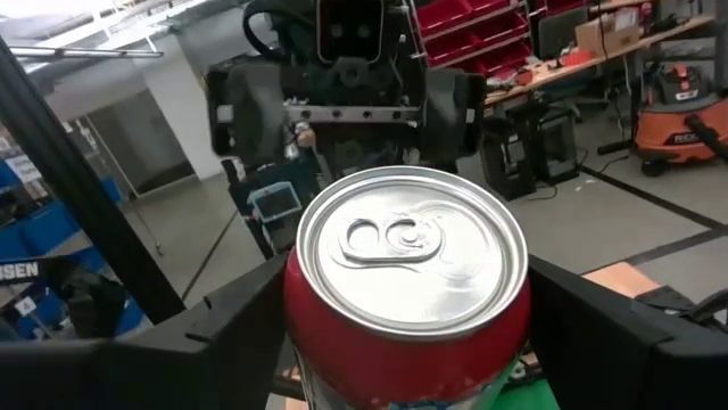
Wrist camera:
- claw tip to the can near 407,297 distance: 1.2 in
